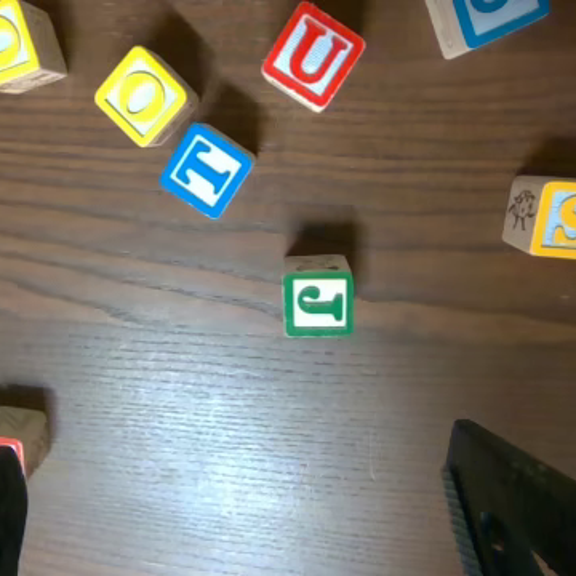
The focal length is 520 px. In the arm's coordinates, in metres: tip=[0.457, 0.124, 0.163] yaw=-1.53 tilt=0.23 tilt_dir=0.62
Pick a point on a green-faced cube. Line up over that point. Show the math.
Green-faced cube: at (316, 274)
Spot straight below the gripper: (263, 278)
Error right in the image ≈ 0.024 m
Error up in the image ≈ 0.009 m
Image right, in the arm's axes = (cos(yaw), sin(yaw)) = (cos(-1.53), sin(-1.53)) = (0.041, -0.999)
Image up, in the arm's axes = (-sin(yaw), cos(yaw)) = (0.999, 0.041)
Move = error right * image right + error up * image up = 0.024 * (0.041, -0.999) + 0.009 * (0.999, 0.041) = (0.010, -0.024) m
Goal = tip + move = (0.457, 0.124) + (0.010, -0.024) = (0.467, 0.100) m
Distance to move = sqrt(0.010^2 + (-0.024)^2) = 0.026 m
Lined up already (within 0.02 m)? 0.026 >= 0.02, so no
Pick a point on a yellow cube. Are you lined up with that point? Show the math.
Yellow cube: at (7, 31)
Spot straight below the gripper: (263, 278)
Error right in the image ≈ -0.106 m
Error up in the image ≈ 0.108 m
Image right, in the arm's axes = (cos(yaw), sin(yaw)) = (cos(-1.53), sin(-1.53)) = (0.041, -0.999)
Image up, in the arm's axes = (-sin(yaw), cos(yaw)) = (0.999, 0.041)
Move = error right * image right + error up * image up = -0.106 * (0.041, -0.999) + 0.108 * (0.999, 0.041) = (0.104, 0.110) m
Goal = tip + move = (0.457, 0.124) + (0.104, 0.110) = (0.561, 0.234) m
Distance to move = sqrt(0.104^2 + 0.110^2) = 0.151 m
Lined up (within 0.02 m)? 0.151 >= 0.02, so no
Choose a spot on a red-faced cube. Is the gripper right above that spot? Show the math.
Red-faced cube: at (316, 50)
Spot straight below the gripper: (263, 278)
Error right in the image ≈ 0.020 m
Error up in the image ≈ 0.098 m
Image right, in the arm's axes = (cos(yaw), sin(yaw)) = (cos(-1.53), sin(-1.53)) = (0.041, -0.999)
Image up, in the arm's axes = (-sin(yaw), cos(yaw)) = (0.999, 0.041)
Move = error right * image right + error up * image up = 0.020 * (0.041, -0.999) + 0.098 * (0.999, 0.041) = (0.099, -0.016) m
Goal = tip + move = (0.457, 0.124) + (0.099, -0.016) = (0.556, 0.108) m
Distance to move = sqrt(0.099^2 + (-0.016)^2) = 0.100 m
Lined up (within 0.02 m)? 0.100 >= 0.02, so no
